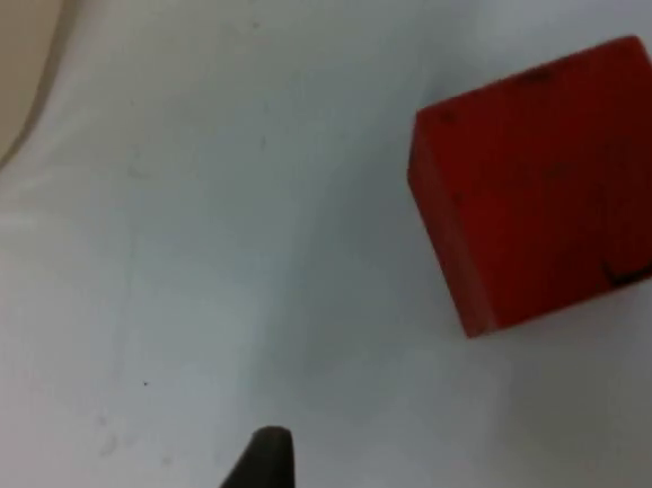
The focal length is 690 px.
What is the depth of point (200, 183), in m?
0.199
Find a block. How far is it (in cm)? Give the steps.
Location: (549, 180)
Endpoints: (516, 74), (595, 296)
Span in pixels = √((595 - 516)² + (296 - 74)²) = 236 px
Physical span ≈ 4.9 cm
Depth = focal length · physical span / span in pixels = 690 · 4.9 / 236 = 14.3 cm
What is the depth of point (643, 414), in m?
0.180
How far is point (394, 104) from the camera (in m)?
0.198
